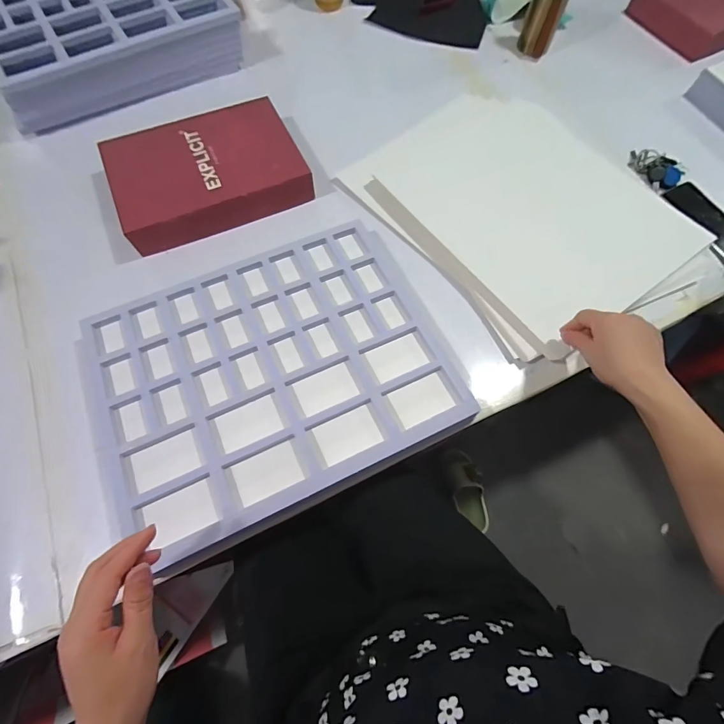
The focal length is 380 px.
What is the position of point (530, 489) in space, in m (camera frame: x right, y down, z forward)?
(0.524, 0.397, 1.171)

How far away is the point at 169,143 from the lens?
641 mm

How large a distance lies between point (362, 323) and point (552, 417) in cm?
90.8

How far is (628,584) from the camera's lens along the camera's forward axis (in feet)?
3.48

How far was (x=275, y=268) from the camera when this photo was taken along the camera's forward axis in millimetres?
568

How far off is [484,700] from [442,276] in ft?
1.67

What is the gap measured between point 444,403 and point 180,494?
0.33 metres

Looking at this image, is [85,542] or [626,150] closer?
[85,542]

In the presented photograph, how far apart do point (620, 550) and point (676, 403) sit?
3.215 ft

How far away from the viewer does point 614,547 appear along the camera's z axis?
1095 mm

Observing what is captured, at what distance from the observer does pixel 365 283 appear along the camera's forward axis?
56.7 centimetres

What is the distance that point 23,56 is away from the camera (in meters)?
0.68

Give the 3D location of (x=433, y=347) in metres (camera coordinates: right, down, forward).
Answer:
(0.095, -0.020, 0.506)

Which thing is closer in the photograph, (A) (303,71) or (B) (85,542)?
(B) (85,542)

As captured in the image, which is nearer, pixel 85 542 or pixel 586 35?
pixel 85 542

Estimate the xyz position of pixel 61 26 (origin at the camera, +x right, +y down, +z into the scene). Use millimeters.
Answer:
(-568, -635, 712)

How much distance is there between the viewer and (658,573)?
1.05 metres

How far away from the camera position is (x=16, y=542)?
429 mm

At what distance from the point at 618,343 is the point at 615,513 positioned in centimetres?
96.5

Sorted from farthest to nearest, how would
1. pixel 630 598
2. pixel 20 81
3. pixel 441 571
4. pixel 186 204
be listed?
pixel 630 598 > pixel 20 81 > pixel 186 204 > pixel 441 571

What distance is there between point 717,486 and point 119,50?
1.12m

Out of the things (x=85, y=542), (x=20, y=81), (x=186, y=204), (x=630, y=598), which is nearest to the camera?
(x=85, y=542)

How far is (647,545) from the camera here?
1070 millimetres
